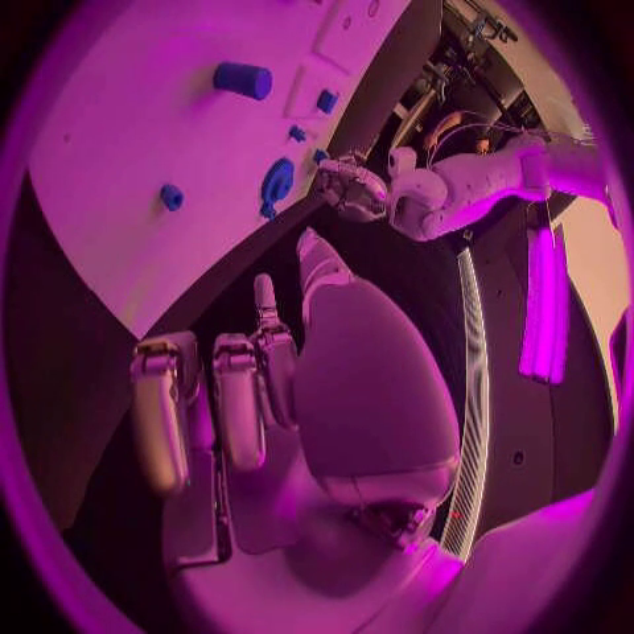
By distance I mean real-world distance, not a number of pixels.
Measured point to point, the spot at pixel (274, 190) and the spot at pixel (168, 248) are 0.157 m apart.
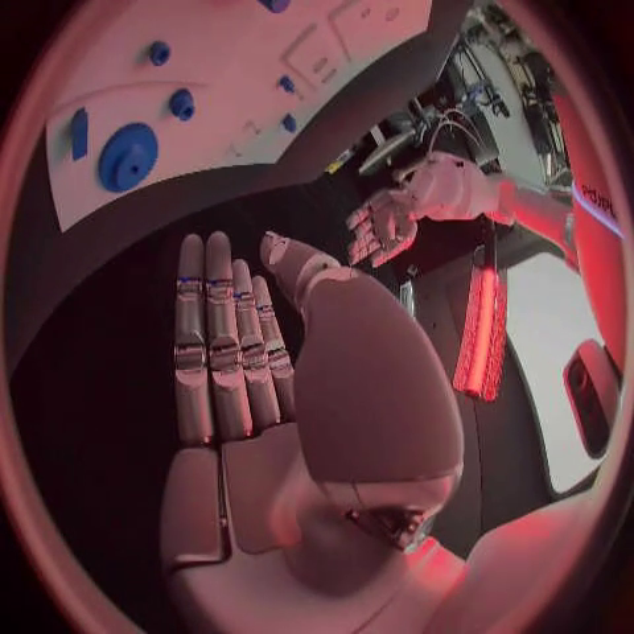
Measured point to point, the spot at pixel (284, 124) and the spot at pixel (222, 160) are 0.113 m apart.
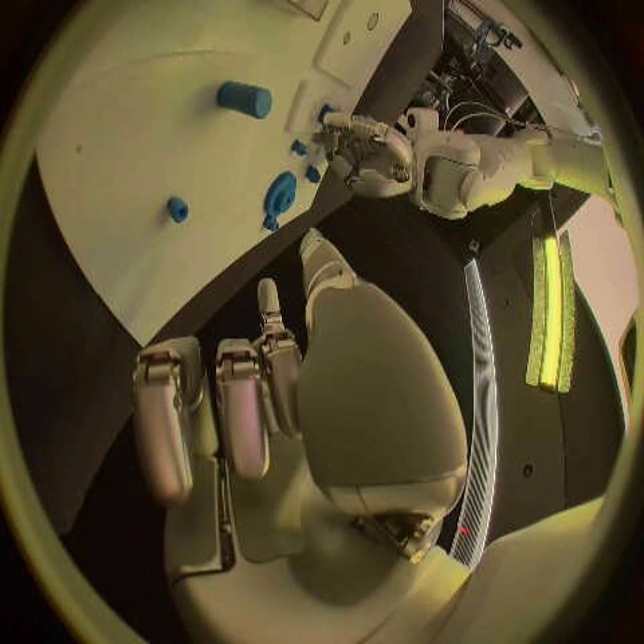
Measured point to point, the spot at pixel (161, 307) and the spot at pixel (171, 204) are 0.118 m apart.
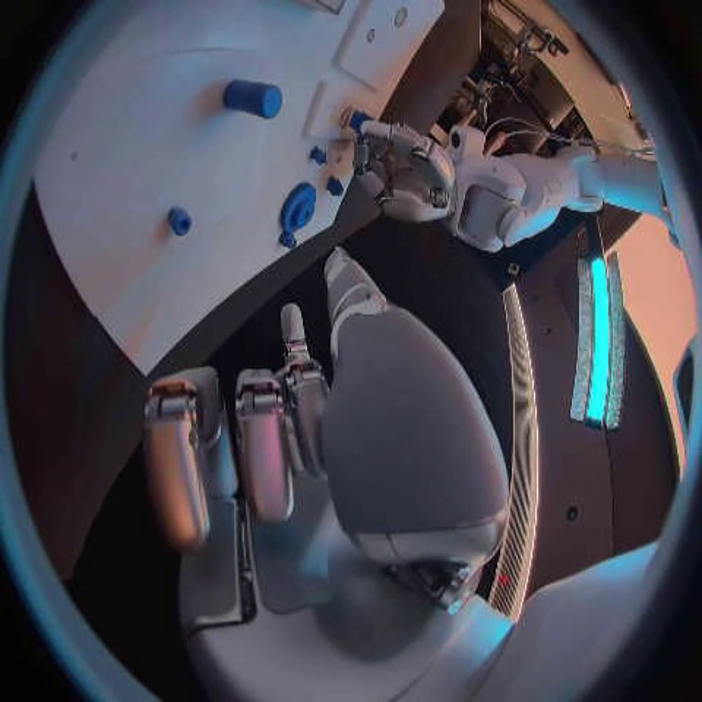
Measured point to point, the spot at pixel (221, 306) and the spot at pixel (196, 199) are 0.152 m apart.
